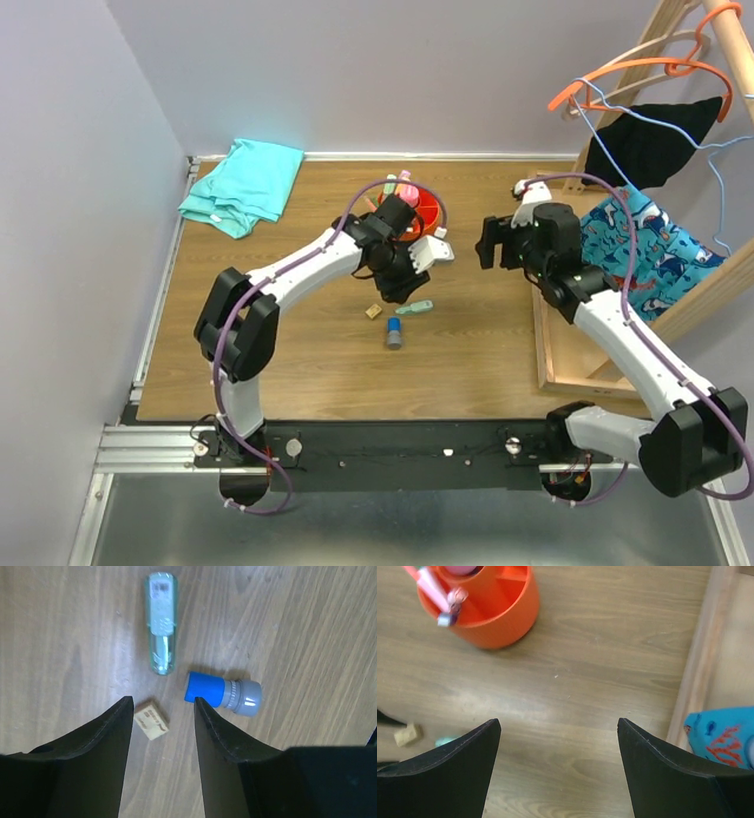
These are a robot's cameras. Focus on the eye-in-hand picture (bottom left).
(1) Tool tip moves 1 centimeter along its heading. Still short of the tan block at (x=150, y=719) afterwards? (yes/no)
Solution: Yes.
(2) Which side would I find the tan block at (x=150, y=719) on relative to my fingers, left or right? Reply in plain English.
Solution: Relative to my fingers, the tan block at (x=150, y=719) is on my left.
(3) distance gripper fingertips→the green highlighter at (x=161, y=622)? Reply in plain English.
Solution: The gap between the jaw tips and the green highlighter at (x=161, y=622) is about 8.1 centimeters.
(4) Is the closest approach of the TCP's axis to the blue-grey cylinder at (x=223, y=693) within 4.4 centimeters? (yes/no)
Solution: No.
